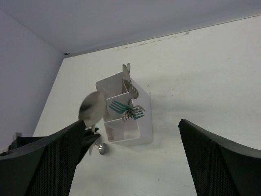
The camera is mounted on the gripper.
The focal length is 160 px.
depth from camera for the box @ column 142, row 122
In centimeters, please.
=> About 39.1 cm from the camera.
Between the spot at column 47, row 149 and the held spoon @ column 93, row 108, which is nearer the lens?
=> It's the spot at column 47, row 149.
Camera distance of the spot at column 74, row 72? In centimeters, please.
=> Its depth is about 74.9 cm.
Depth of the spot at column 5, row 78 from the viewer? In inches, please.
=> The spot at column 5, row 78 sits about 27.0 in away.
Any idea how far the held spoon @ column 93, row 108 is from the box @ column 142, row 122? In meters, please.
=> Close to 0.196 m.
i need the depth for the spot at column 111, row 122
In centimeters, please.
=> Close to 40.3 cm.
